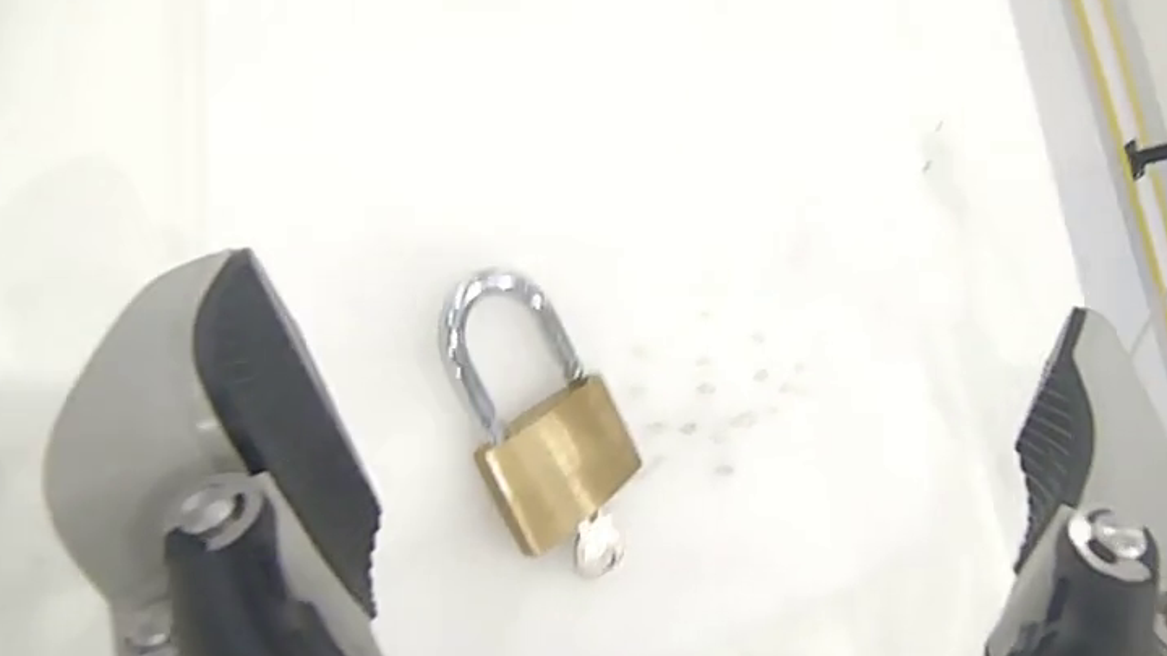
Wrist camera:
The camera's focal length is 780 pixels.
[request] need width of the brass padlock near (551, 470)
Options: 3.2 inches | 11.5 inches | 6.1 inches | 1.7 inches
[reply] 1.7 inches
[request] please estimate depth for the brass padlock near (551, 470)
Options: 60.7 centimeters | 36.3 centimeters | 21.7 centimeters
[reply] 21.7 centimeters
